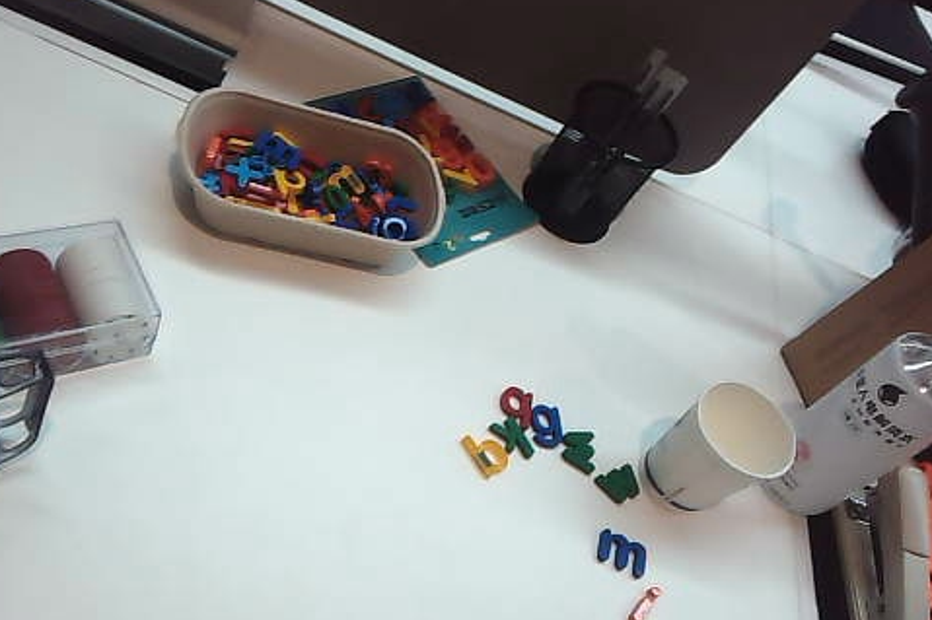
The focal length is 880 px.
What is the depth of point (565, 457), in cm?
62.4
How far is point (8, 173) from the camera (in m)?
0.59
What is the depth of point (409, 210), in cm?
64.9
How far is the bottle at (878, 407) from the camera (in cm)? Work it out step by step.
True span: about 6.7 cm
Edges: (855, 371), (911, 457)
Span in pixels = sqrt((911 - 855)^2 + (457 - 371)^2) = 103 px
Distance = focal length * true span / span in pixels = 880 * 6.7 / 103 = 57.2 cm
